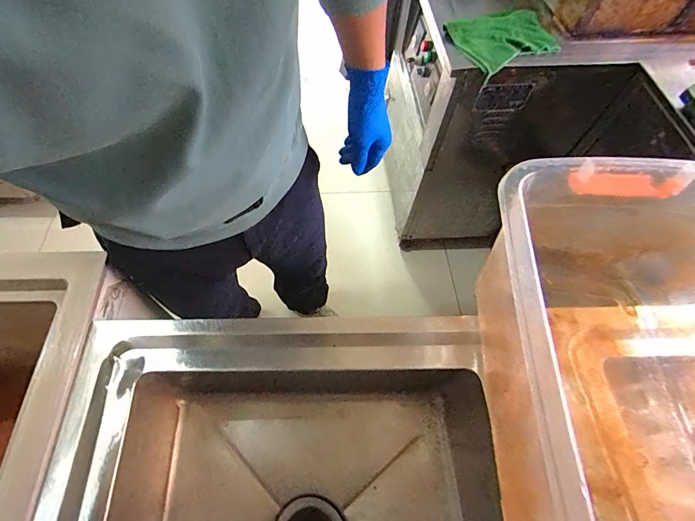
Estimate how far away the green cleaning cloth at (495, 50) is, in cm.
80.3
